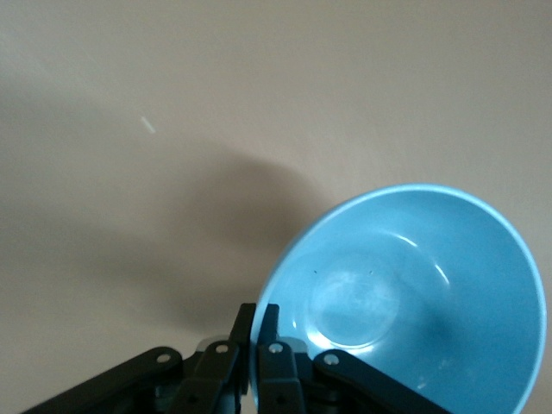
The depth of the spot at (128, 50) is 0.202 meters.
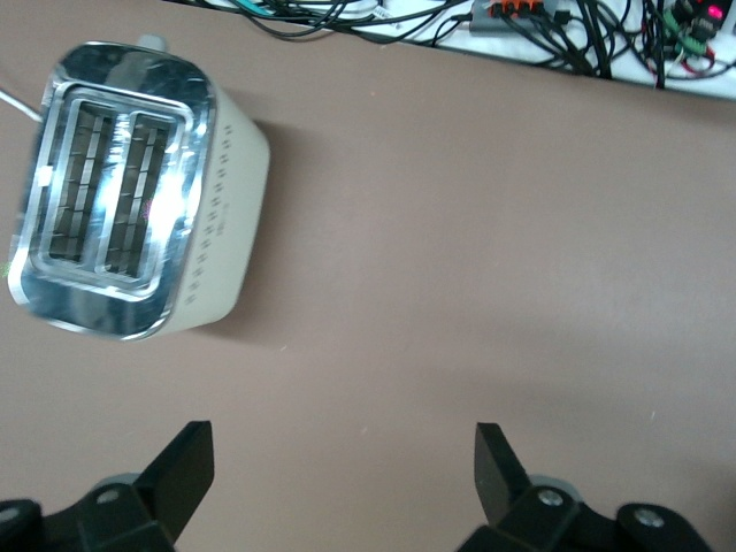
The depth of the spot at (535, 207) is 0.525 meters.
